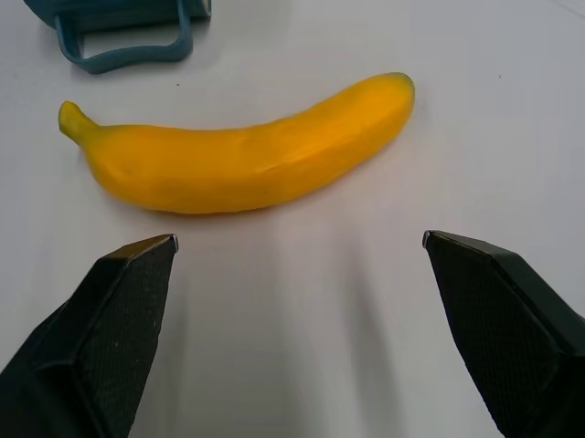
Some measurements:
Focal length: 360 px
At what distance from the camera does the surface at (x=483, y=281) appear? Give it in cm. approx. 7.4 cm
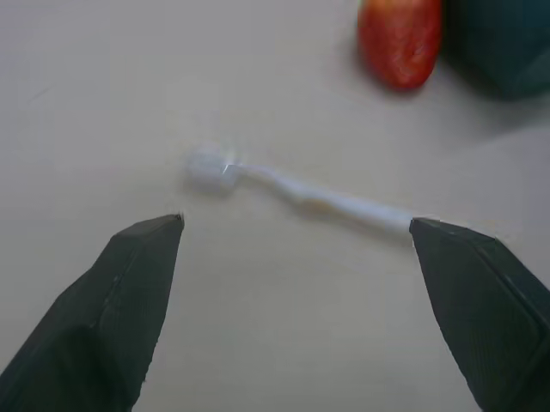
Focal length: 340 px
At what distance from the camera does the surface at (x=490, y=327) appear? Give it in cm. approx. 6.6 cm
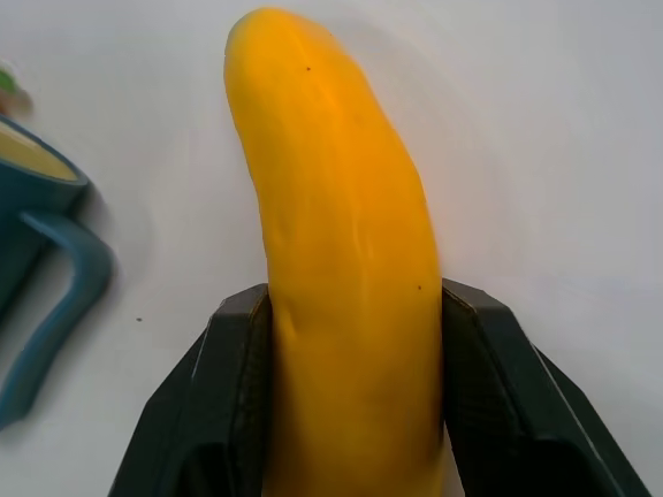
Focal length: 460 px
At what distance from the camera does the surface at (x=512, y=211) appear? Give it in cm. approx. 10.3 cm
